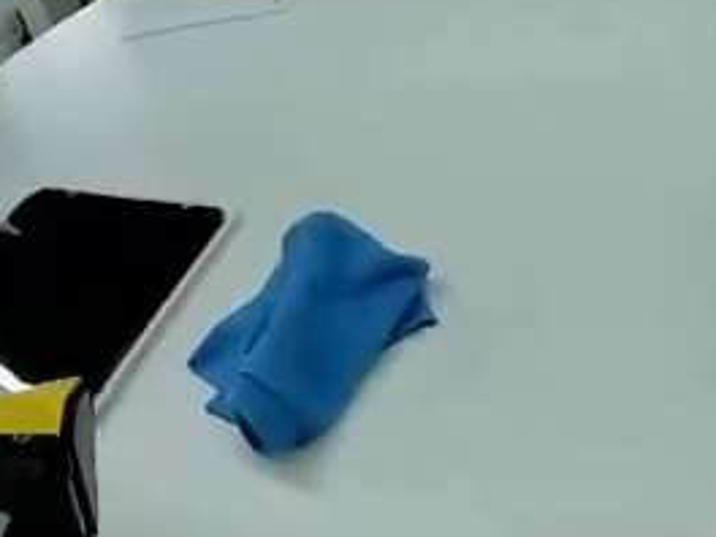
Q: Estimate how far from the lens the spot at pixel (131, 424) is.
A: Depth: 9.3 in.
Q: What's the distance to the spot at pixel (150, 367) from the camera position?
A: It's 10.2 in away.
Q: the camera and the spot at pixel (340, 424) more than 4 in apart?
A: Yes.
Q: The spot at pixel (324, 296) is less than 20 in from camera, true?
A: Yes.
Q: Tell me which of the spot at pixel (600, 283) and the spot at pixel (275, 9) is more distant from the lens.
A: My answer is the spot at pixel (275, 9).
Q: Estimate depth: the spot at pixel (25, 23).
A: Estimated at 163.1 in.
